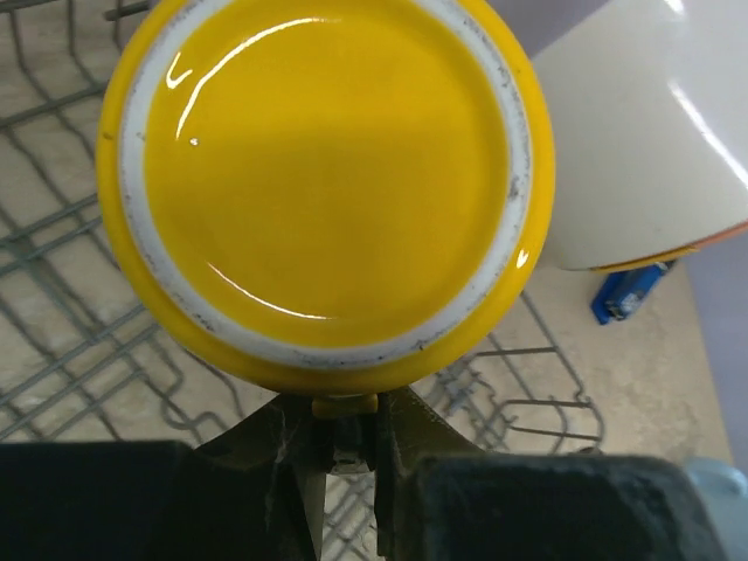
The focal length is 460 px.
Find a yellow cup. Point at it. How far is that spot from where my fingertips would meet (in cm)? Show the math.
Where the fingertips would meet: pixel (354, 361), depth ≈ 14.8 cm
Yellow cup: pixel (327, 175), depth ≈ 7.5 cm
Ahead = object depth - fingertip depth = 7.5 - 14.8 = -7.3 cm
Right of the fingertips ≈ 0.0 cm
Down from the fingertips ≈ -4.3 cm
Distance = sqrt(ahead^2 + right^2 + down^2) = sqrt((-7.3)^2 + 0.0^2 + (-4.3)^2) = 8.5 cm
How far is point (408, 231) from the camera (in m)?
0.076
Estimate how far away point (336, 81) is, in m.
0.076
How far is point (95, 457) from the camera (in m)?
0.033
